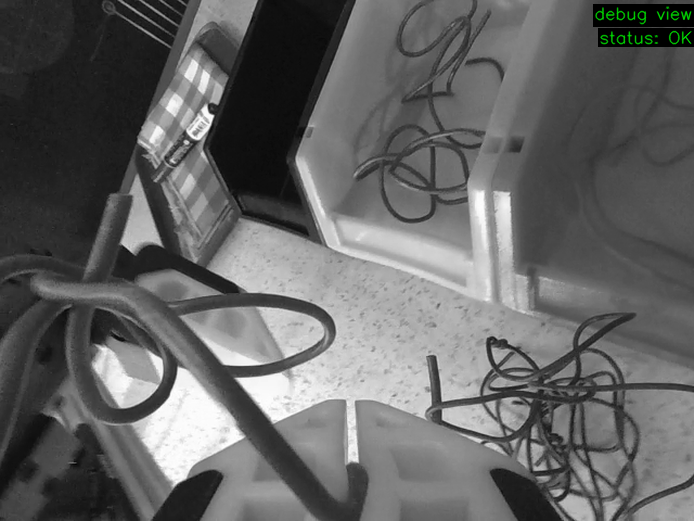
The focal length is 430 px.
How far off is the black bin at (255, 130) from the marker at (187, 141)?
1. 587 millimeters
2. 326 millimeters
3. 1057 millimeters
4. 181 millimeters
4
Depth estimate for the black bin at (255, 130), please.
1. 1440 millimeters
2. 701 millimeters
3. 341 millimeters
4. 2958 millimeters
3
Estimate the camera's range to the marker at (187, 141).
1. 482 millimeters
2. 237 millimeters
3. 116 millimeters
1
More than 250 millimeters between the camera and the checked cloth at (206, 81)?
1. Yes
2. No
1
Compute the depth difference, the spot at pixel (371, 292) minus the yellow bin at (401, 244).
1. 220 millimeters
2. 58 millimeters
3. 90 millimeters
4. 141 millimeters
2
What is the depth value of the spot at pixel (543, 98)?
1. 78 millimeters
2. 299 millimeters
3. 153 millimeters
3
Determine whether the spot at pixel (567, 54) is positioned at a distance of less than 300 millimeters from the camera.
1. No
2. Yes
2
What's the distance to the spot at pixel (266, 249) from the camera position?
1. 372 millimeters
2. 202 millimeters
1
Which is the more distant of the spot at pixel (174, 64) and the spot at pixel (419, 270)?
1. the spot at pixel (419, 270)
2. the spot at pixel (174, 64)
2
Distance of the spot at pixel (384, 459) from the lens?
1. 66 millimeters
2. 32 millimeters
1
